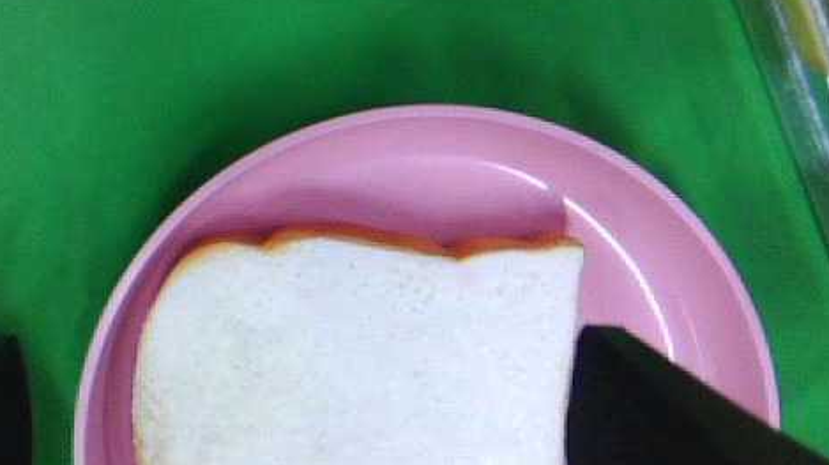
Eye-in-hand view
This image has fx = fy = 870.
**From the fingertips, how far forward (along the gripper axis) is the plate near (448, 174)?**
approximately 14.8cm

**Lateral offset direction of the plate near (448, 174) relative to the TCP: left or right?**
right

